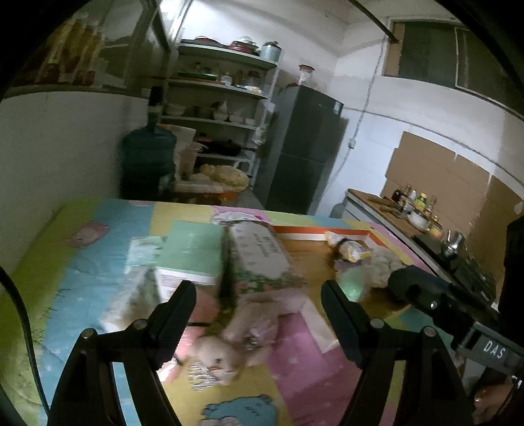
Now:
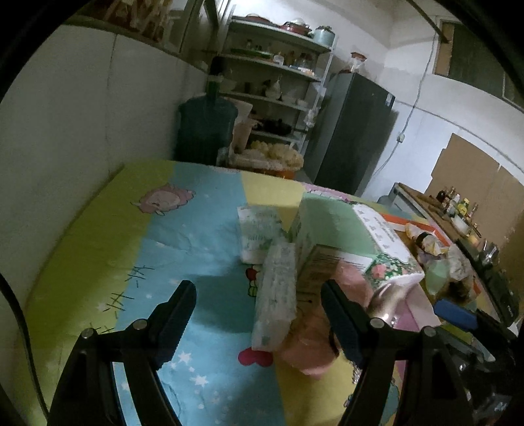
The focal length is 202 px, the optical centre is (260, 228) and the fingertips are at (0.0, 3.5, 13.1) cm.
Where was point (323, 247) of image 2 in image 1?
[165, 269]
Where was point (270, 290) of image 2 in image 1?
[111, 302]
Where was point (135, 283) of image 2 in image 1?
[59, 300]
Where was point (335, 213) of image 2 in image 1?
[195, 237]
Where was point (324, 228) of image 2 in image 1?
[173, 252]
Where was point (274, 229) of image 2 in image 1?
[151, 255]
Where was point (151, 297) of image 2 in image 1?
[66, 309]
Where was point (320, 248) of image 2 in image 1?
[162, 270]
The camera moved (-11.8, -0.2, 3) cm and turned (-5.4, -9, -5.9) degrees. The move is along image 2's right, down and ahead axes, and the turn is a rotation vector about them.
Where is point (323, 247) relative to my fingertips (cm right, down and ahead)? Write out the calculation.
Match in image 1: (165, 269)
Lens distortion: too large to triangulate
Depth ≈ 15.6 cm
Right of the camera ≈ 5.1 cm
Down from the camera ≈ 1.5 cm
Offset = (right, down, depth) - fingertips = (5.1, 1.5, 15.6) - (0.0, 3.5, 13.1) = (5.1, -2.0, 2.5) cm
Between the fingers? no
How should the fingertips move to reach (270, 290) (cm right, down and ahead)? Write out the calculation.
Match in image 1: (111, 302)
Lens distortion: too large to triangulate
Depth ≈ 12.4 cm
Right of the camera = (x - centre x) × depth / focal length = (270 - 260) × 12.4 / 202 = 0.6 cm
Down from the camera = (y - centre y) × depth / focal length = (290 - 228) × 12.4 / 202 = 3.8 cm
Offset = (right, down, depth) - fingertips = (0.6, 3.8, 12.4) - (0.0, 3.5, 13.1) = (0.6, 0.3, -0.7) cm
Between the fingers? yes
